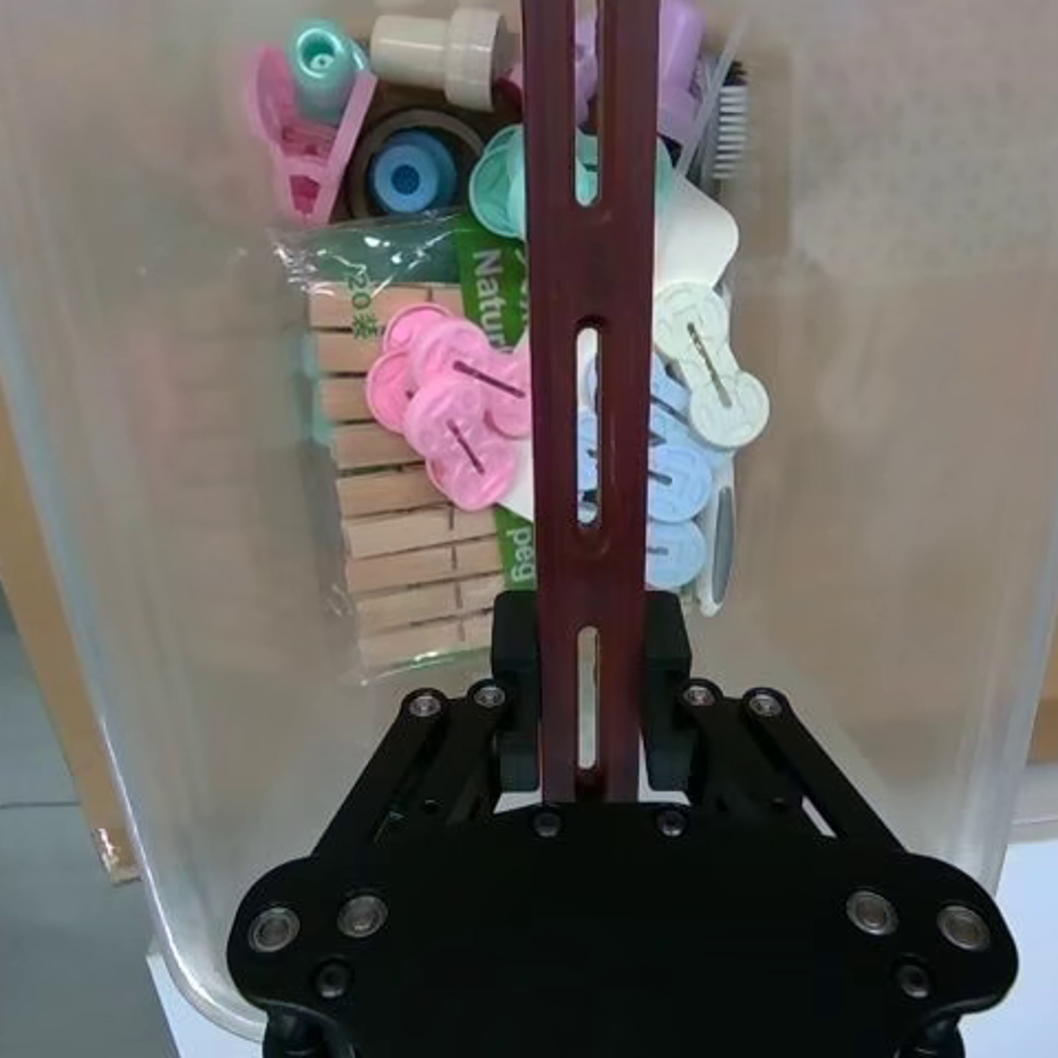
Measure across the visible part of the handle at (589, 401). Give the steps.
Actual size ≈ 2.0 cm
Edge pixels: (532, 401), (649, 401)
Size in pixels = 649 - 532 = 117 px
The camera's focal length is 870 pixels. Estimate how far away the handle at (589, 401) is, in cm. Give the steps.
Distance from the camera = focal length * actual size / size in pixels = 870 * 2.0 / 117 = 14.9 cm
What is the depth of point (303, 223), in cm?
26.6
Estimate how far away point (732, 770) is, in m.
0.141
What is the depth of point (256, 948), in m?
0.106
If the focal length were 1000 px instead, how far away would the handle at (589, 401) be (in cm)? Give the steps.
Distance from the camera = focal length * actual size / size in pixels = 1000 * 2.0 / 117 = 17.1 cm
